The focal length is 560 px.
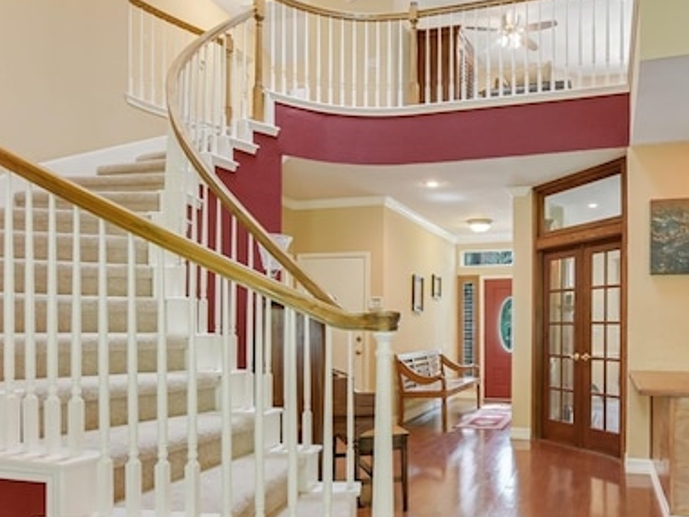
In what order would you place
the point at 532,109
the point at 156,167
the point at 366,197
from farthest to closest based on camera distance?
the point at 366,197, the point at 532,109, the point at 156,167

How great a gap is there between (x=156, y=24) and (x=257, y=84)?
4.52 feet

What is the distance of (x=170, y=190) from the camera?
3.32 metres

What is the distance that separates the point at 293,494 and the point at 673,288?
376 centimetres

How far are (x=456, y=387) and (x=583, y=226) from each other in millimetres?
2459

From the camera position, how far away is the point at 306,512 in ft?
7.36

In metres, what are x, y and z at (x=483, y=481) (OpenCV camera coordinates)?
(1.07, 1.71, 4.04)

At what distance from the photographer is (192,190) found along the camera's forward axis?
10.9 feet

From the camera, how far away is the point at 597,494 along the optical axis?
361 cm

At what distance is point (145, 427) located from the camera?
2328mm

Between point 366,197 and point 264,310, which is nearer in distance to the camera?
point 264,310

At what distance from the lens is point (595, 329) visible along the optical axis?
16.3 feet

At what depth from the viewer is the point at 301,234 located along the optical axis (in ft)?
22.8

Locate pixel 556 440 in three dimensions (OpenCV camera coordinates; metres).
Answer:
(2.13, 1.83, 5.25)

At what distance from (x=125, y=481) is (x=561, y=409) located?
4.51 meters

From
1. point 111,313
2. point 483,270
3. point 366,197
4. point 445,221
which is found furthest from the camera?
point 483,270

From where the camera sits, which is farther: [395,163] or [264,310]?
[395,163]

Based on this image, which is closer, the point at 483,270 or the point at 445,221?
the point at 445,221

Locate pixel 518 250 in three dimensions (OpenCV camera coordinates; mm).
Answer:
(1854, -82, 5762)

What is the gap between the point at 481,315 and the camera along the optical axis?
9.29 m

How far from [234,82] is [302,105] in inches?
35.9

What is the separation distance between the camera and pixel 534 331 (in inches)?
219

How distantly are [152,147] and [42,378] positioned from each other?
244 cm
